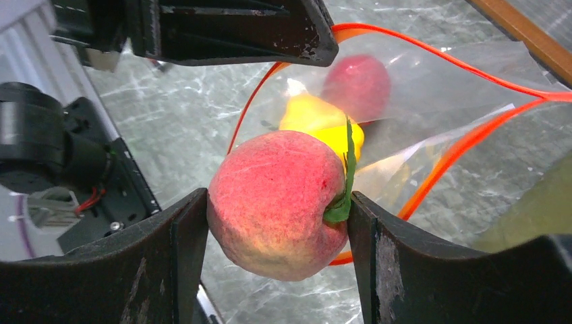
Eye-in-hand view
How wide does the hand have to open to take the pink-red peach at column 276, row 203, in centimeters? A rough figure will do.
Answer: 5
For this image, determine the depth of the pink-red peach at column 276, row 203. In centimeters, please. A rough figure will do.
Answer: 11
